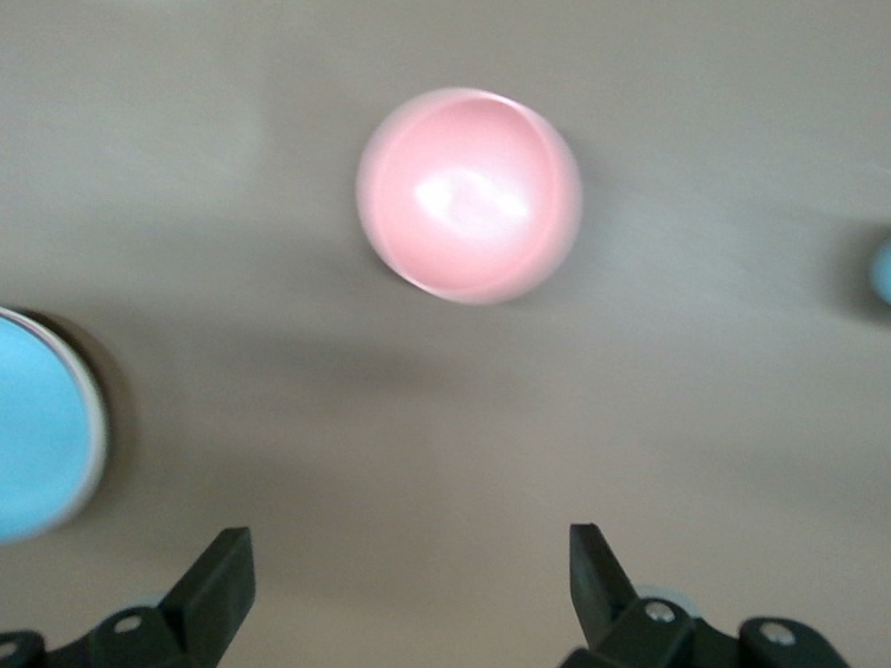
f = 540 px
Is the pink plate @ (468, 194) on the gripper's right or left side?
right
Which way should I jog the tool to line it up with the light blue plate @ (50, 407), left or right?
left
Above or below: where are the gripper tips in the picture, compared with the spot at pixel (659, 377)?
below
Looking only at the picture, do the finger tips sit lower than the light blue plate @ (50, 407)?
yes
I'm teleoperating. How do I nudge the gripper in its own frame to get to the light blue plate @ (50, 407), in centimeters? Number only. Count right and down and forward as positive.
-32.2, 3.3, 28.7
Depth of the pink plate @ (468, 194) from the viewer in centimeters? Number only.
40.1
